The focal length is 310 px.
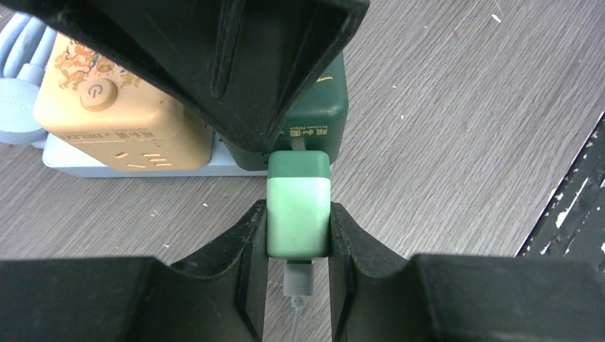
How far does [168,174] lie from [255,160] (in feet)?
0.253

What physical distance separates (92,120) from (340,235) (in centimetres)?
10.3

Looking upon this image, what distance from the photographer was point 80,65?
0.126 metres

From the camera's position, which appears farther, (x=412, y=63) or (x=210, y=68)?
(x=412, y=63)

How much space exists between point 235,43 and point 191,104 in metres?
0.025

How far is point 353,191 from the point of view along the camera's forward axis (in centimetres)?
19.9

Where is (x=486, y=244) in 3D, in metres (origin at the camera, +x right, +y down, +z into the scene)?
(0.114, 0.044, 0.189)

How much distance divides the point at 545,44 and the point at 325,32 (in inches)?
9.39

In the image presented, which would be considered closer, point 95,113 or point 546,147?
point 95,113

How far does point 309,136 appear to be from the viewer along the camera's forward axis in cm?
12.7

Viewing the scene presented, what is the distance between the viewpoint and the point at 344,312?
8.1cm

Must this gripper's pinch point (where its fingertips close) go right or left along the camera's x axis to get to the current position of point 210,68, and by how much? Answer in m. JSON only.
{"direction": "left", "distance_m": 0.022}

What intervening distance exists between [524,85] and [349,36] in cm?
21.0

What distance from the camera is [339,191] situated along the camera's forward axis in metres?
0.200

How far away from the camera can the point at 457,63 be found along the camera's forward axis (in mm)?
221

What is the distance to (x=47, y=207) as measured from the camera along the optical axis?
0.657ft

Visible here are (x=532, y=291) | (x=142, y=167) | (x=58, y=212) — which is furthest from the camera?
(x=58, y=212)

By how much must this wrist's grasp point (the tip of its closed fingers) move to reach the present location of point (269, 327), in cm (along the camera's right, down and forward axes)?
(-1.7, 7.3, 3.1)

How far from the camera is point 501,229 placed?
0.629 feet

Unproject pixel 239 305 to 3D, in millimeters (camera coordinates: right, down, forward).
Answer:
(-15, 32, 74)

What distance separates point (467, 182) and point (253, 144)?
0.152m

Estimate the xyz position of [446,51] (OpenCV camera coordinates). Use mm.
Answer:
(106, -89, 224)

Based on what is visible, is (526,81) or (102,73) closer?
(102,73)

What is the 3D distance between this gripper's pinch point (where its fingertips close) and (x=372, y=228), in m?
0.066

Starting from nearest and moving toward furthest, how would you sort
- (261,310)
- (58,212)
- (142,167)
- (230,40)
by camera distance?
(230,40) < (261,310) < (142,167) < (58,212)

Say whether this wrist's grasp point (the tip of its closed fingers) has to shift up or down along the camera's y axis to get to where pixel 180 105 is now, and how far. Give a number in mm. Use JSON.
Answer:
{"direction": "up", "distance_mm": 45}

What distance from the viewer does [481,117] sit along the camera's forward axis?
0.211m
